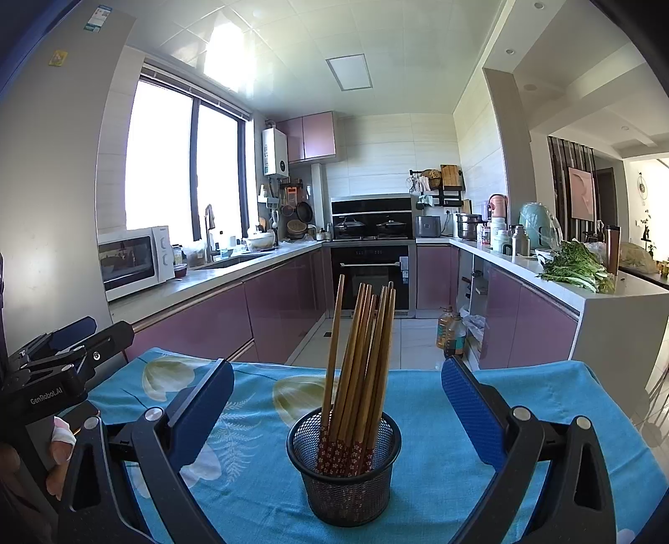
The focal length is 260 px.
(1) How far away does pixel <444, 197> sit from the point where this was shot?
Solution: The distance from the camera to pixel <444, 197> is 255 centimetres.
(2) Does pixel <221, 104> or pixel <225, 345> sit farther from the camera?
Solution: When pixel <221, 104> and pixel <225, 345> are compared by camera distance, the farther is pixel <221, 104>.
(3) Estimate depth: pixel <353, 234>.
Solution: From where the picture was taken, pixel <353, 234> is about 255 centimetres away.
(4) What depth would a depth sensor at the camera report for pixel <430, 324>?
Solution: In camera coordinates, pixel <430, 324> has a depth of 228 centimetres.
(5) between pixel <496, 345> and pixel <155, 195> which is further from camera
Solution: Ranking pixel <496, 345> and pixel <155, 195> by depth, the farther comes out as pixel <155, 195>.
